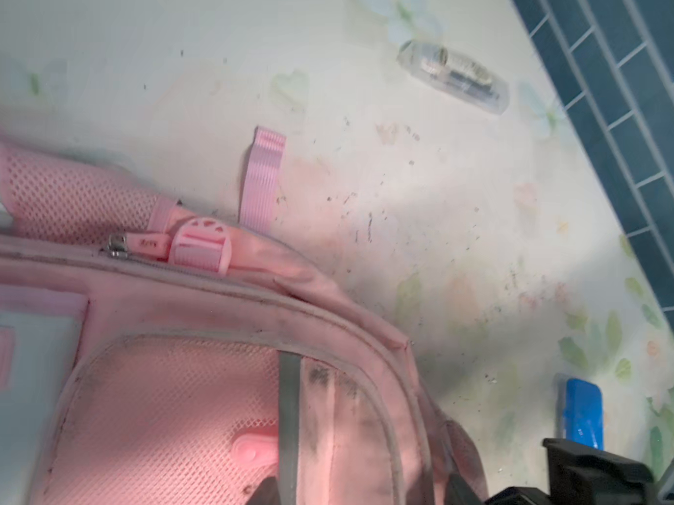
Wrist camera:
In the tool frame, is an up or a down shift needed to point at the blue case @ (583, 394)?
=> down
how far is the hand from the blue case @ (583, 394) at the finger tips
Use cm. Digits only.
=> 36.8
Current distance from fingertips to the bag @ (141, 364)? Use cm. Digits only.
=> 11.6
